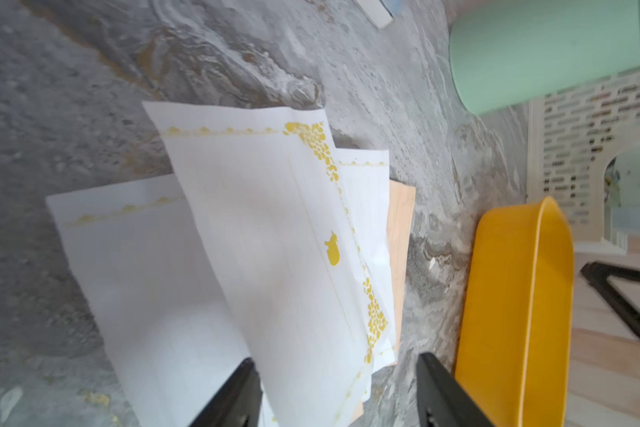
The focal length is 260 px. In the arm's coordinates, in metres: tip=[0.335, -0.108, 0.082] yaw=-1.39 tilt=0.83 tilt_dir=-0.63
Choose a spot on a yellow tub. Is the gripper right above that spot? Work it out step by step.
Yellow tub: pixel (514, 338)
Where the gripper would land: (264, 319)
Error right in the image ~ 0.199 m
Error up in the image ~ -0.039 m
Image right, in the arm's axes = (cos(yaw), sin(yaw)) = (cos(-1.39), sin(-1.39)) = (0.180, -0.984)
Image up, in the arm's axes = (-sin(yaw), cos(yaw)) = (0.984, 0.180)
Move = error right * image right + error up * image up = 0.199 * (0.180, -0.984) + (-0.039) * (0.984, 0.180) = (-0.003, -0.203) m
Goal = tip + move = (0.335, -0.108) + (-0.003, -0.203) = (0.332, -0.311) m
Distance to move = sqrt((-0.003)**2 + (-0.203)**2) = 0.203 m
Lined up (within 0.02 m)? 0.203 >= 0.02, so no
